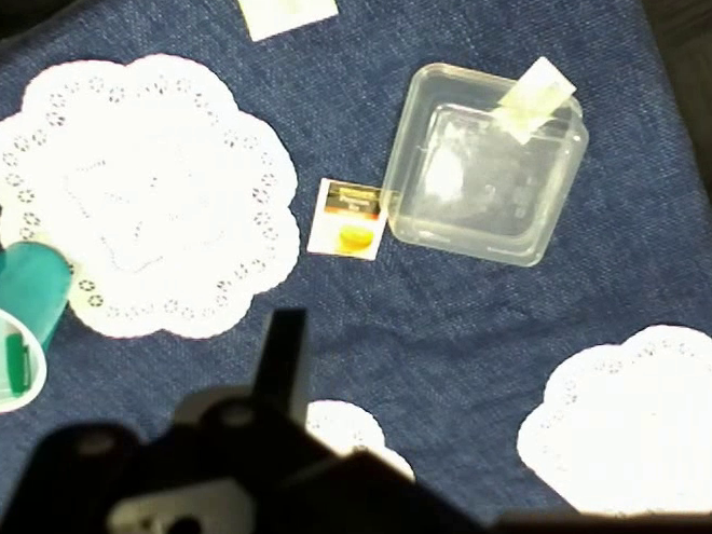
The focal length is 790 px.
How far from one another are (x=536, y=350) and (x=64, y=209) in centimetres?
42.5

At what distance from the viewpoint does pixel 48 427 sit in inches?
29.54

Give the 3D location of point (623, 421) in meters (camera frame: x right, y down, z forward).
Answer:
(0.256, 0.148, 0.758)

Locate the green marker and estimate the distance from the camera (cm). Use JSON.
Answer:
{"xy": [17, 363], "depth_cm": 60.6}

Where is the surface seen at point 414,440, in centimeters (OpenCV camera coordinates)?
(5.7, 16.8, 76.8)

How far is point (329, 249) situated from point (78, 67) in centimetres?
24.0

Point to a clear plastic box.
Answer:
(483, 166)

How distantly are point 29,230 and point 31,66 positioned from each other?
0.136 metres

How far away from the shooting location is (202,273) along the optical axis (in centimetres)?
67.0

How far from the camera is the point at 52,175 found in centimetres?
62.7

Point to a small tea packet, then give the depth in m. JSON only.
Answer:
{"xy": [347, 220], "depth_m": 0.651}

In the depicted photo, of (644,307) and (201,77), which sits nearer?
(201,77)

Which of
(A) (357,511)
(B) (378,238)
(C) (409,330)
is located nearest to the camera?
(A) (357,511)

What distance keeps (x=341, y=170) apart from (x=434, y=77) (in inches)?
4.12

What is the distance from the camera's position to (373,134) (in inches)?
24.27

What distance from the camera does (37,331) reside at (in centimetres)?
59.2

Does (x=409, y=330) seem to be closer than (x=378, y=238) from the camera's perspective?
No

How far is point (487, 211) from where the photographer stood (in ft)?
2.095

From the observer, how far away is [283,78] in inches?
23.37

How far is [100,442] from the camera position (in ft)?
0.352
